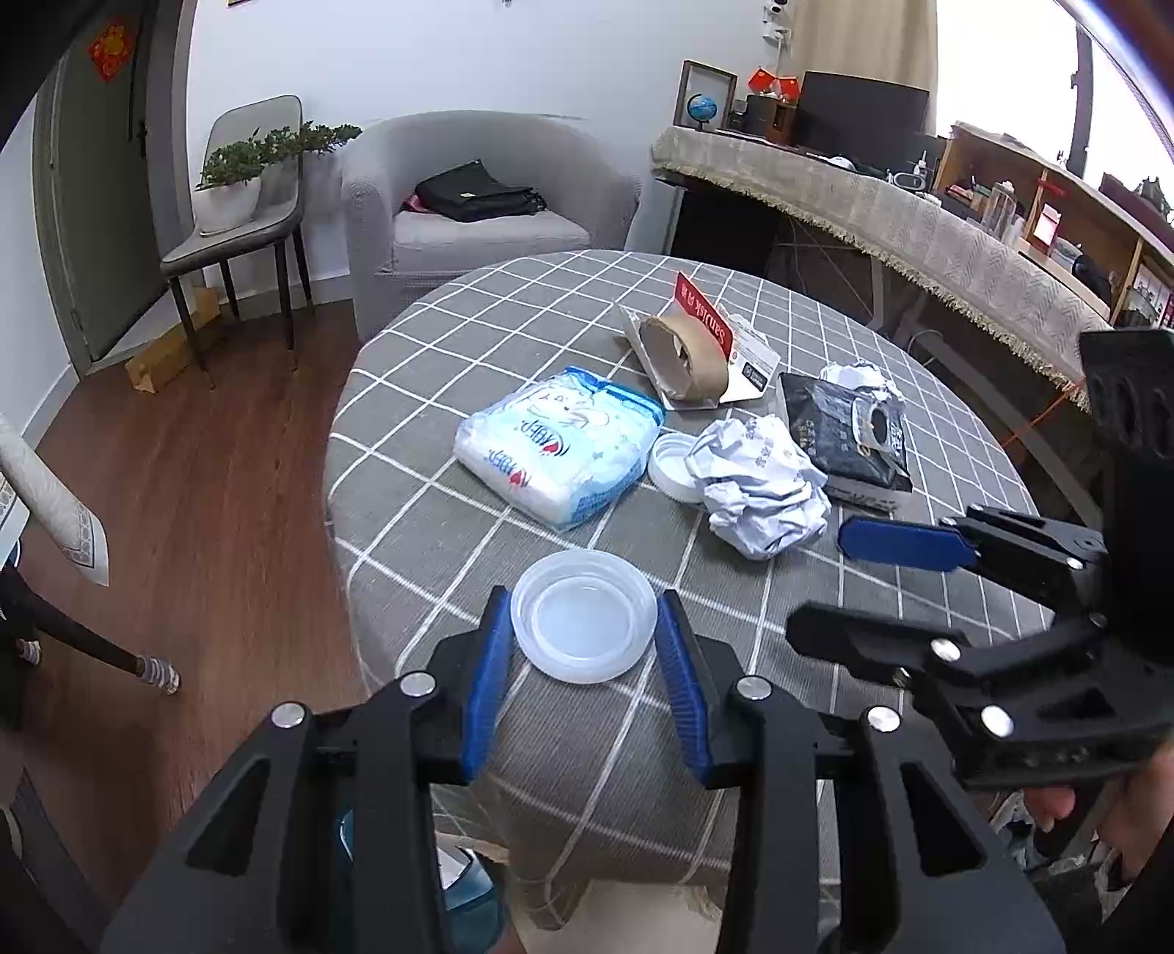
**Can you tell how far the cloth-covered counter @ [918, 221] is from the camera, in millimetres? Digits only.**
610

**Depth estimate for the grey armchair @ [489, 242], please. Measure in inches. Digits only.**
35.8

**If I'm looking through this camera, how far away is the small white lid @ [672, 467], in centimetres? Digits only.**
17.6

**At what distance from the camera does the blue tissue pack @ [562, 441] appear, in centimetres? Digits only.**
16.0

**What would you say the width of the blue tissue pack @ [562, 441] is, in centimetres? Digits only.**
6.3

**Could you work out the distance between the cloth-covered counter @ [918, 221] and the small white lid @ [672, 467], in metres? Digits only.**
0.949

